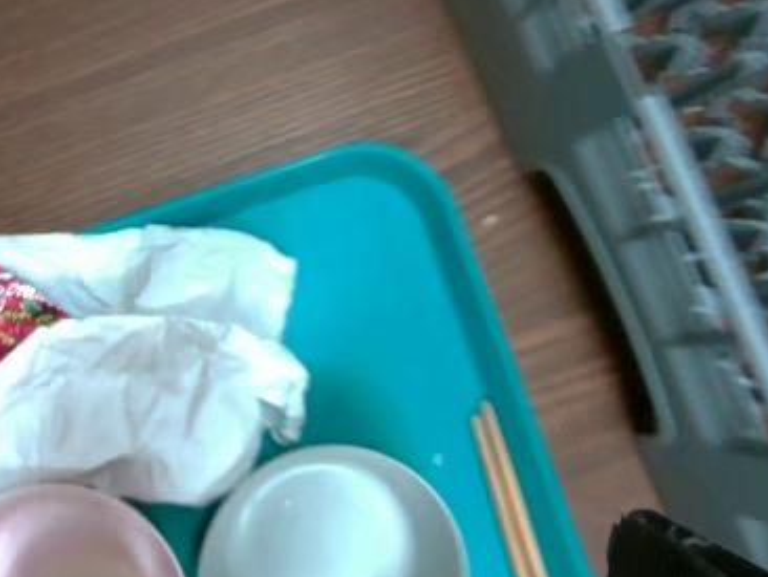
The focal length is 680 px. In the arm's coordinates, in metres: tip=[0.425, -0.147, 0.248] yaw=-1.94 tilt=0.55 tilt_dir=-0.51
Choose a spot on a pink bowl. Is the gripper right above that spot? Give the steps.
Pink bowl: pixel (59, 538)
Going straight down, the gripper lands at: (243, 412)
Error right in the image ≈ -0.078 m
Error up in the image ≈ -0.055 m
Image right, in the arm's axes = (cos(yaw), sin(yaw)) = (cos(-1.94), sin(-1.94)) = (-0.361, -0.933)
Image up, in the arm's axes = (-sin(yaw), cos(yaw)) = (0.933, -0.361)
Move = error right * image right + error up * image up = -0.078 * (-0.361, -0.933) + (-0.055) * (0.933, -0.361) = (-0.023, 0.093) m
Target = tip + move = (0.425, -0.147) + (-0.023, 0.093) = (0.402, -0.054) m
Distance to move = sqrt((-0.023)^2 + 0.093^2) = 0.096 m
Lined up (within 0.02 m)? 0.096 >= 0.02, so no
